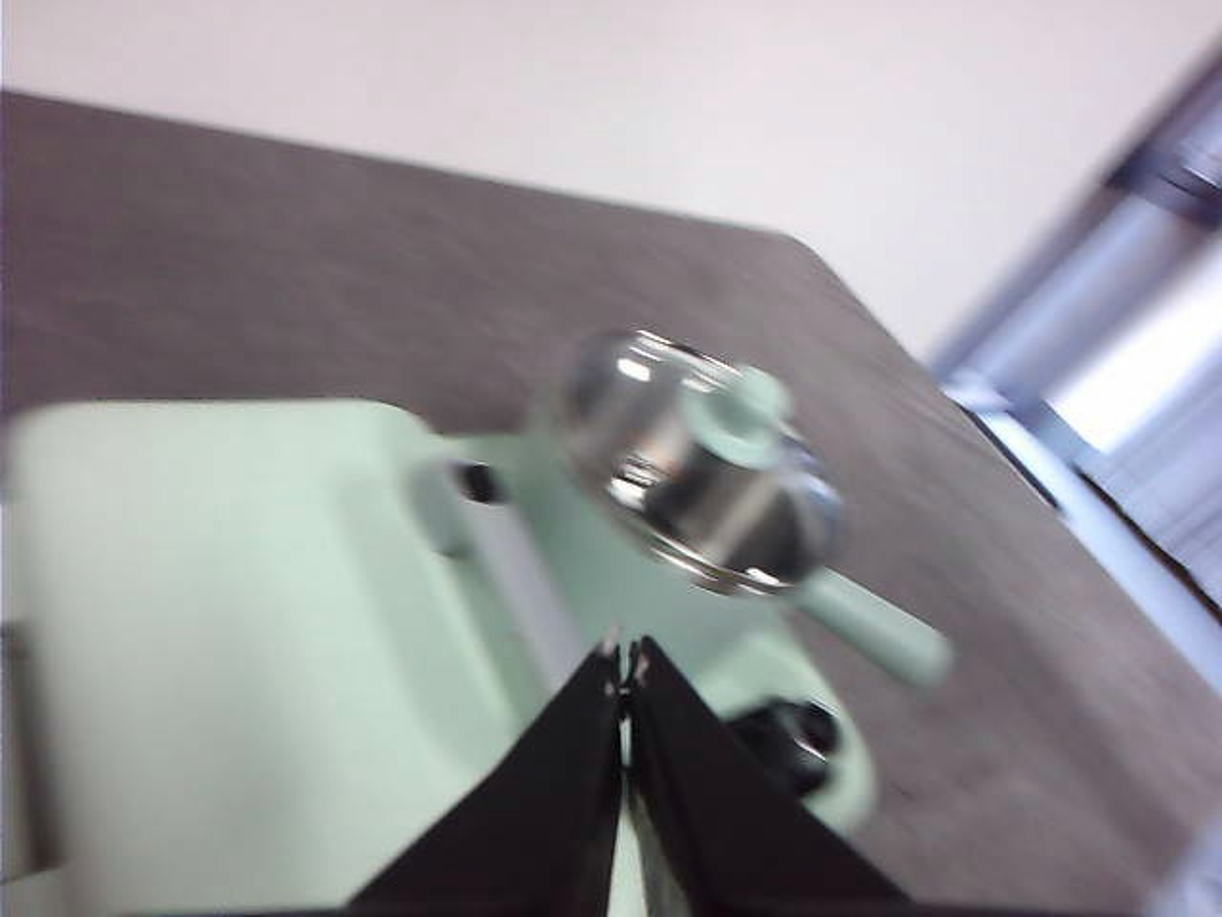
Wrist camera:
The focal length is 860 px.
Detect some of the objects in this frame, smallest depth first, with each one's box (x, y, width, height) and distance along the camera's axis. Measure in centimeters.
1. light green plastic tray: [4, 401, 840, 512]; 28.7 cm
2. silver metal pot: [533, 332, 420, 352]; 38.1 cm
3. black plastic knob: [727, 697, 113, 100]; 41.1 cm

